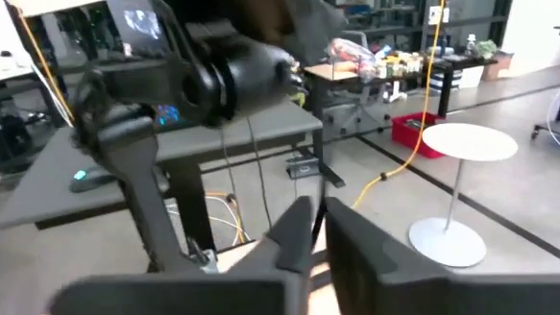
Input: Are the camera and the spot at pixel <537, 3> less than 30 ft apart?
Output: Yes.
Input: Now find how far the spot at pixel <1, 45> is from the spot at pixel <385, 57>. Use a full sentence.
Output: The spot at pixel <385, 57> and the spot at pixel <1, 45> sit about 8.9 ft from each other.
Input: The spot at pixel <1, 45> further away than the spot at pixel <450, 141>?
Output: Yes.
Input: How far is the spot at pixel <537, 3> away from the spot at pixel <450, 141>? Use a full sentence.
Output: A straight line from the spot at pixel <537, 3> to the spot at pixel <450, 141> would be 13.5 ft long.
Input: Which object has the greater depth, the spot at pixel <2, 11> or the spot at pixel <108, 120>? Use a full sentence.
Output: Of the pair the spot at pixel <2, 11> and the spot at pixel <108, 120>, the one farther out is the spot at pixel <2, 11>.
